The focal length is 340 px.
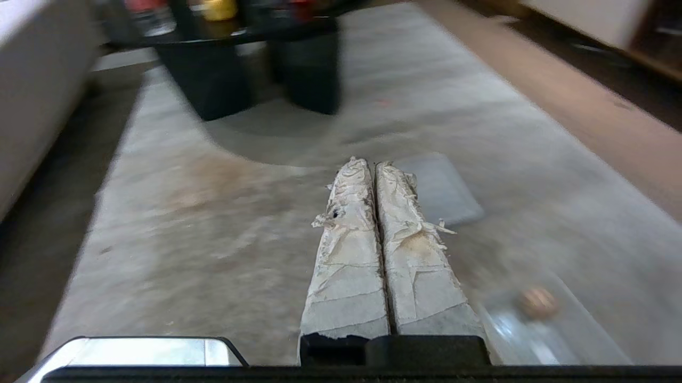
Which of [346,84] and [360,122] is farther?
[346,84]

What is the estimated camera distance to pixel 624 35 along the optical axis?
1.21 m

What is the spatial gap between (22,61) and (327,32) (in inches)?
37.07

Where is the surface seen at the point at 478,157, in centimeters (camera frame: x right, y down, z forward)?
(43.1, -11.2, 107.3)

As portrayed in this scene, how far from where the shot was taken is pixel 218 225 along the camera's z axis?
3.187ft

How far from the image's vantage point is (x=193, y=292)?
2.720 feet

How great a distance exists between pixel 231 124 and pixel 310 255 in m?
0.71

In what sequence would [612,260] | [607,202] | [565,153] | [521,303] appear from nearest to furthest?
[521,303] < [612,260] < [607,202] < [565,153]

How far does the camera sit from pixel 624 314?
2.311 feet

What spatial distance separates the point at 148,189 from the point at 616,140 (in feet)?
4.97

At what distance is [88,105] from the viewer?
1545 mm

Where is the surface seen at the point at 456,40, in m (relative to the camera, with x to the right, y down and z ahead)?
(0.568, -0.752, 1.680)

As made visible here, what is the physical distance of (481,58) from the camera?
1.53 meters

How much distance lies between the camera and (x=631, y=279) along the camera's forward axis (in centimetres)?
75.6

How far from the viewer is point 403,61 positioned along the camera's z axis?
5.136 ft

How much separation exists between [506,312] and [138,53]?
2.16 m

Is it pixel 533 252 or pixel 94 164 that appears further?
pixel 94 164

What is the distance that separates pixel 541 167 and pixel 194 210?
1.05 metres

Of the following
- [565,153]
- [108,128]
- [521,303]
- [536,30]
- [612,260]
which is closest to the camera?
[521,303]

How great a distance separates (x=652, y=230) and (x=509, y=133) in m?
0.47

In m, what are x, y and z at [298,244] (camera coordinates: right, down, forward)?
(-0.115, 0.138, 0.899)

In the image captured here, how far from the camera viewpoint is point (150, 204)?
105.6 centimetres

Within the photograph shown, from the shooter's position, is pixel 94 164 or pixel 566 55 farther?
pixel 566 55
